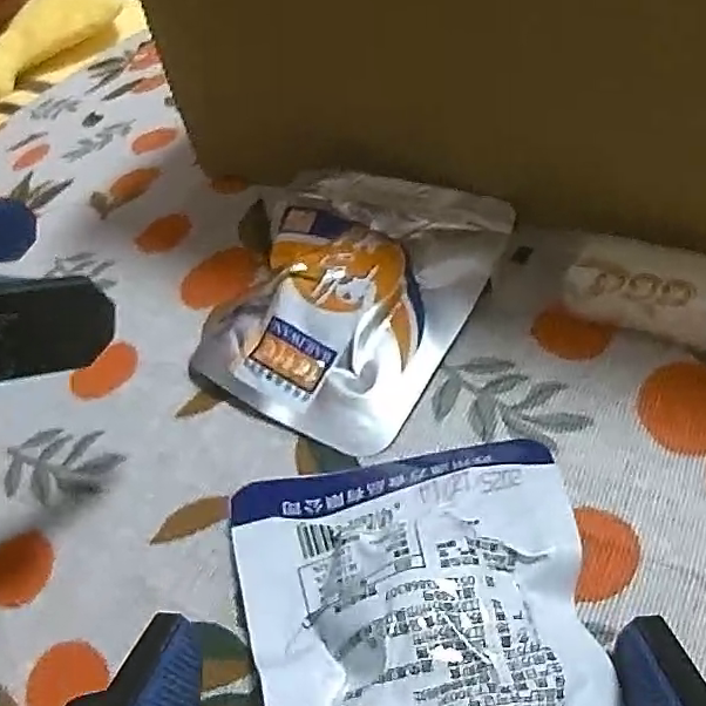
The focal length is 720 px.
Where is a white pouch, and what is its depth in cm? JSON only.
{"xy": [438, 666], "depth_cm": 11.2}
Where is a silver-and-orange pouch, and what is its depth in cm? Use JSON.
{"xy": [343, 314], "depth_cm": 16.3}
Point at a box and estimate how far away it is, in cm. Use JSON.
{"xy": [683, 69], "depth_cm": 13.2}
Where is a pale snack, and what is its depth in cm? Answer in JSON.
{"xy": [647, 292], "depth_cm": 15.8}
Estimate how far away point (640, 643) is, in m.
0.106
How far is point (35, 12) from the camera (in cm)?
52.6
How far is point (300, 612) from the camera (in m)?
0.130
